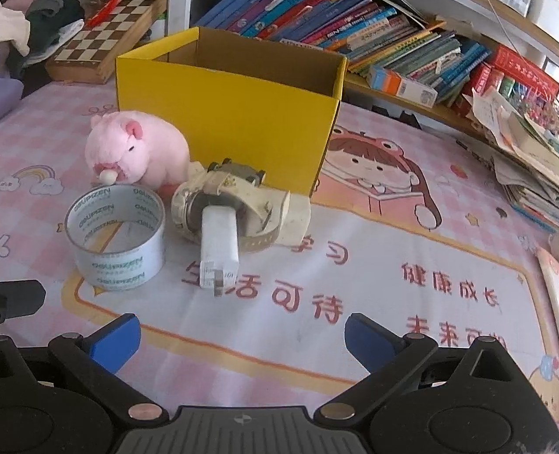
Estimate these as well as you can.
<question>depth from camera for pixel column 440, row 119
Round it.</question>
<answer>Its depth is about 24 in.</answer>
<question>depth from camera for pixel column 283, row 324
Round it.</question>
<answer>Its depth is about 10 in.</answer>
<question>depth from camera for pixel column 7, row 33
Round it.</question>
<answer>Its depth is about 14 in.</answer>
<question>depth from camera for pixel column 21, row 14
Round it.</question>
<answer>Its depth is about 15 in.</answer>
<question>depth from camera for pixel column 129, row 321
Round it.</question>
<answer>Its depth is about 5 in.</answer>
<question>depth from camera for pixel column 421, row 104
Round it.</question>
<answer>Its depth is about 24 in.</answer>
